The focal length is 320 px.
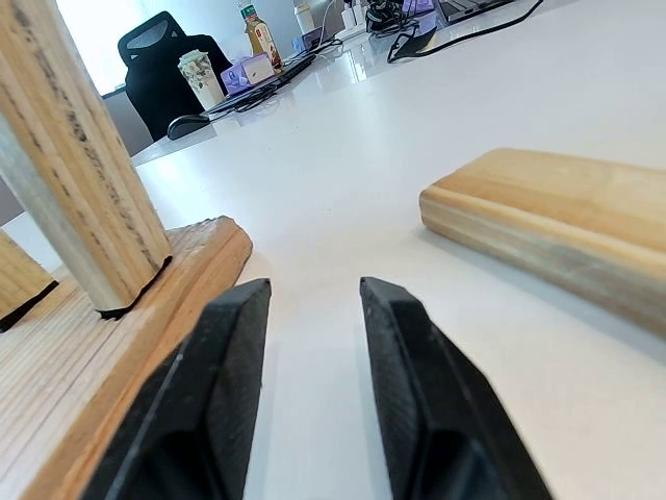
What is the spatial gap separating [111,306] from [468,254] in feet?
0.526

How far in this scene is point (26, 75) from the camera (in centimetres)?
11.4

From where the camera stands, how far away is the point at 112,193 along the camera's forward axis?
0.144m

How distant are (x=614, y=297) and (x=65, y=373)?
0.633ft

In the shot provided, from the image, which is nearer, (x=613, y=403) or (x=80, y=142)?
(x=613, y=403)

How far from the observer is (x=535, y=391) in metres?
0.089

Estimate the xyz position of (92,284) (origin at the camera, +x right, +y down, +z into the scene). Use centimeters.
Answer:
(-10.2, 0.7, 14.0)

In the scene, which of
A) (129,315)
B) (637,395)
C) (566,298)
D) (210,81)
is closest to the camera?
(637,395)

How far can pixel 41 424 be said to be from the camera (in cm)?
10.5

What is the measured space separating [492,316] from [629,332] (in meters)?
0.036

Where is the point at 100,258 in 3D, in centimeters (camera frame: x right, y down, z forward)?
(-9.6, -0.4, 13.6)

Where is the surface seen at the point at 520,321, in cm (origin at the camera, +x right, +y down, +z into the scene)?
(6.6, 1.8, 10.6)

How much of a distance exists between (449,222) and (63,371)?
0.172 metres

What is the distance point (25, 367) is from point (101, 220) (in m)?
0.076

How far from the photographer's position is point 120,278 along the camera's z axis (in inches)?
5.61

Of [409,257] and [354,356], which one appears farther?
[409,257]

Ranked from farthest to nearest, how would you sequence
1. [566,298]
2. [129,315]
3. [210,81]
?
1. [210,81]
2. [129,315]
3. [566,298]

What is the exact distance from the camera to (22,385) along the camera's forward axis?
129 mm

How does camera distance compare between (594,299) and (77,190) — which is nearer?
(594,299)

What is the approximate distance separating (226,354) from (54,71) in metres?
0.142

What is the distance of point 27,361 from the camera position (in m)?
0.143

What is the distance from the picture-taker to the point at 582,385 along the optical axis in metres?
0.086

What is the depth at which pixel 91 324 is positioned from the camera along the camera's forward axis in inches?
5.82
